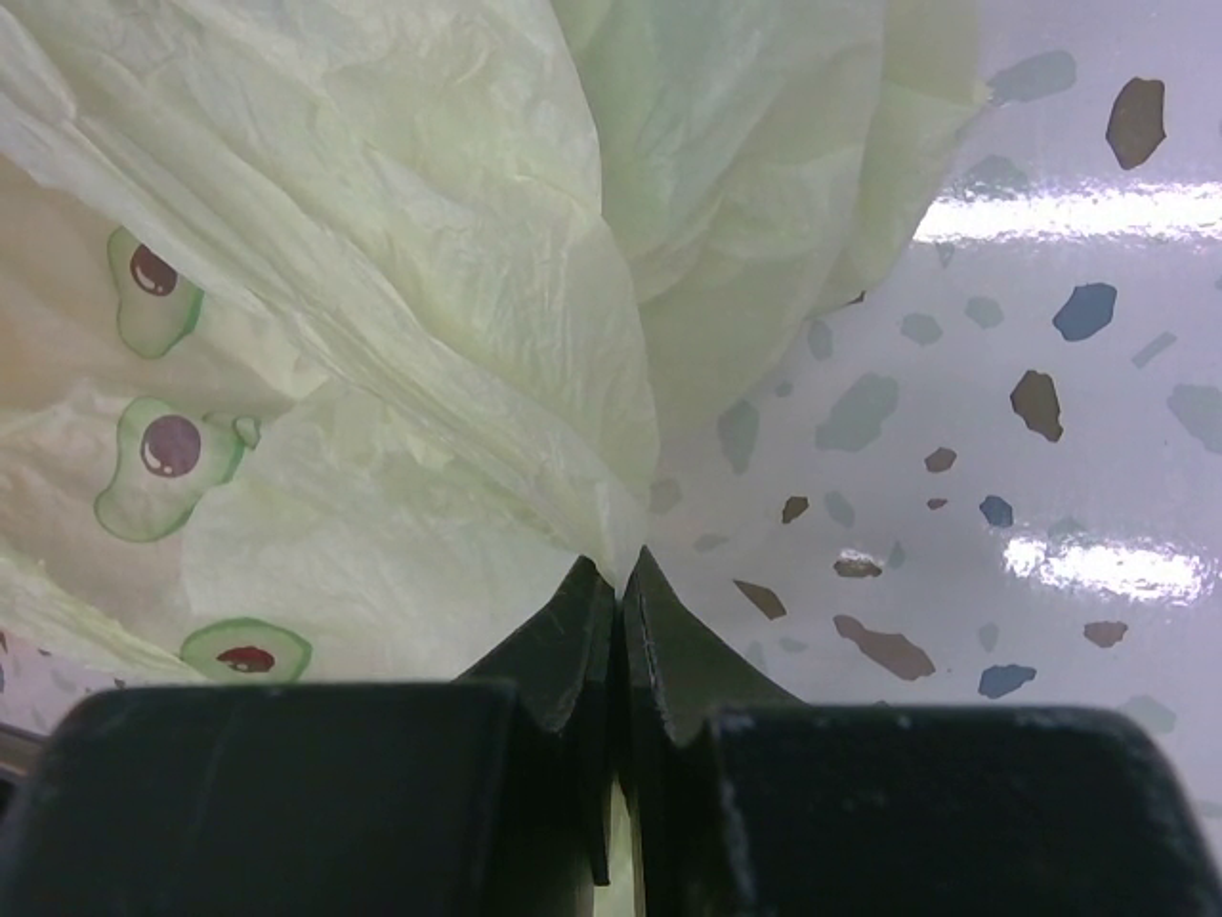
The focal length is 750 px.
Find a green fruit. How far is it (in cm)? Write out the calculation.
Location: (249, 650)
Opposite edges: (182, 651), (312, 651)
Apparent span = 312 - 182 = 130 px
True span: about 3.6 cm
Depth = focal length * true span / apparent span = 750 * 3.6 / 130 = 20.8 cm
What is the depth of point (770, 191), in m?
0.19
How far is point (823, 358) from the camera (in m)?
0.22
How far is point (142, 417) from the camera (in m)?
0.27
